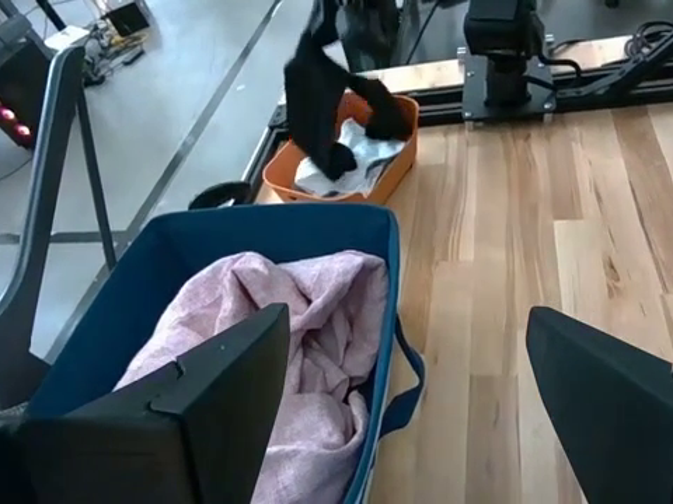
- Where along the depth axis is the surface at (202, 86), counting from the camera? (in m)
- The range from the camera to the surface at (202, 86) is 3.146 m.
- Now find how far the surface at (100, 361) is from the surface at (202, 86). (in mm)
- A straight line from the surface at (202, 86) to the surface at (100, 361) would be 3050 mm long.
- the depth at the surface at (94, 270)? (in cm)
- The estimated depth of the surface at (94, 270) from the camera is 215.7 cm.
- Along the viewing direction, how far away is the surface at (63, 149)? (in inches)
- In this image, the depth of the surface at (63, 149) is roughly 15.4 in.
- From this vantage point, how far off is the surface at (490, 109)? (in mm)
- In camera coordinates, the surface at (490, 109) has a depth of 644 mm.
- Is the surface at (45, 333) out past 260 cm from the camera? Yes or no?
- no
